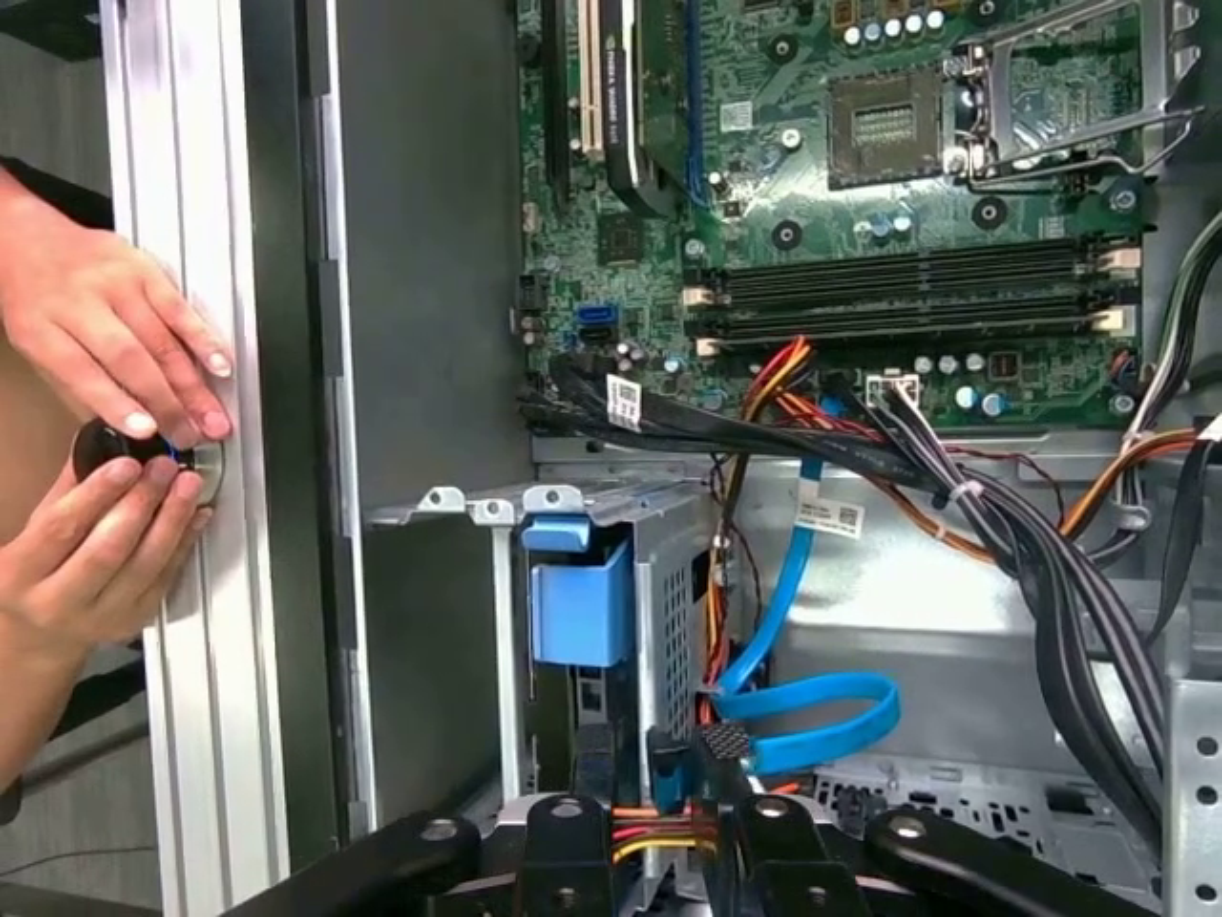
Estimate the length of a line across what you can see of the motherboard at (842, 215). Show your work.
True size ≈ 24.2 cm
Opposite edges: (524, 215), (1144, 215)
Apparent size = 1144 - 524 = 620 px
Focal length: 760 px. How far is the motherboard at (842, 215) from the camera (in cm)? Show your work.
Depth = focal length × true size / apparent size = 760 × 24.2 / 620 = 29.7 cm
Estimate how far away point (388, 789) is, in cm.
23.1
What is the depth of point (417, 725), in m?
0.252
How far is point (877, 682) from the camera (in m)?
0.207
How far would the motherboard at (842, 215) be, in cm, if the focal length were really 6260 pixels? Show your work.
Depth = focal length × true size / apparent size = 6260 × 24.2 / 620 = 244.3 cm
